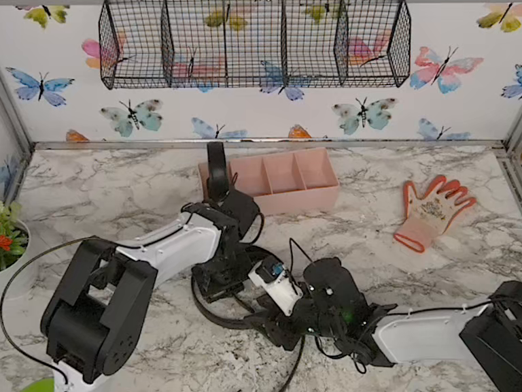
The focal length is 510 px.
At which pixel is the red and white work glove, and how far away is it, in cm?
(427, 215), 109.1 cm
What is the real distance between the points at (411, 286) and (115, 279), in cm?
62.8
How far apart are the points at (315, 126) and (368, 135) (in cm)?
13.4
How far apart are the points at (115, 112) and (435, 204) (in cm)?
75.5
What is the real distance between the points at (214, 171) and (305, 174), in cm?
27.1
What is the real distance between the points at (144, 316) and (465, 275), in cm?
70.8
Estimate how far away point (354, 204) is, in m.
1.123
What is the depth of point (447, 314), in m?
0.585
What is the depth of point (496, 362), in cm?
49.7
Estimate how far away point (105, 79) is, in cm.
91.9
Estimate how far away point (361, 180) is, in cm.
116.7
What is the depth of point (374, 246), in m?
1.058
